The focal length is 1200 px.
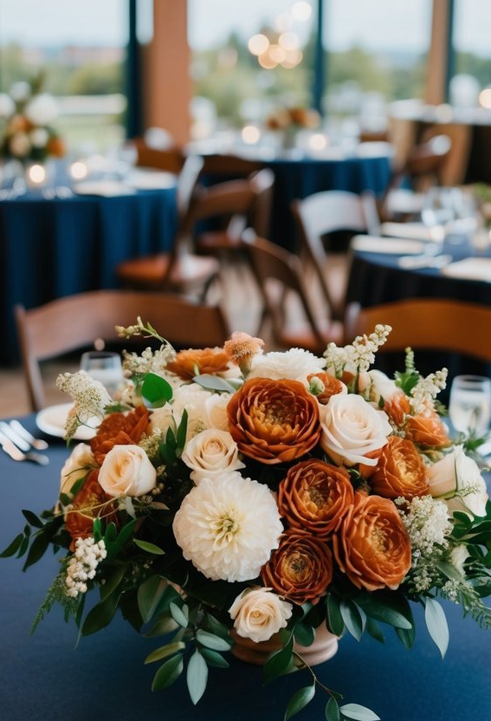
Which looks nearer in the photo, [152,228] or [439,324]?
[439,324]

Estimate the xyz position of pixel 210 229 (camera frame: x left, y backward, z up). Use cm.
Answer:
(23, -813, 88)

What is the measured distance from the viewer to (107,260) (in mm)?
5956

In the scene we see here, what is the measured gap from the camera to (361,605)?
1.27m

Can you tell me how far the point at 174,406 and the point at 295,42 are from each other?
1010cm

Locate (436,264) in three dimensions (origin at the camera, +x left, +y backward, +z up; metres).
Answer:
(-0.68, -4.29, 0.34)

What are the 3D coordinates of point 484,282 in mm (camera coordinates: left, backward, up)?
(-805, -4030, 261)

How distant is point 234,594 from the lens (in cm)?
128

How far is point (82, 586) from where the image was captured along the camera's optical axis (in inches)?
47.3

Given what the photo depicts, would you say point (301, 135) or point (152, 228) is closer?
point (152, 228)

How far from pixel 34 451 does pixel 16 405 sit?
10.3 feet

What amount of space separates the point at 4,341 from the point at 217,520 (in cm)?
487

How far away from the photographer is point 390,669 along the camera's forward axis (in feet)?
4.81

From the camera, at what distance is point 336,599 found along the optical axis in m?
1.27

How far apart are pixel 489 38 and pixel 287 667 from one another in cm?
1121

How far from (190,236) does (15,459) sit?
5386 millimetres

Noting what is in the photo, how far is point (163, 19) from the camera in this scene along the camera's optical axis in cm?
943

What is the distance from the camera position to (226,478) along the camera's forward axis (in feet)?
4.08

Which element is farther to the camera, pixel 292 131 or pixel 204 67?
pixel 204 67

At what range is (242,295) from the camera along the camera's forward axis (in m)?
7.58

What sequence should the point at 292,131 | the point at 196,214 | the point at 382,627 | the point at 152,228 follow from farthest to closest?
the point at 292,131
the point at 152,228
the point at 196,214
the point at 382,627

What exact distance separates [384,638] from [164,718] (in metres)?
0.27

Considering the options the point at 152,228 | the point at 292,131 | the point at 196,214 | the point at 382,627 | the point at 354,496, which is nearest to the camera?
the point at 354,496
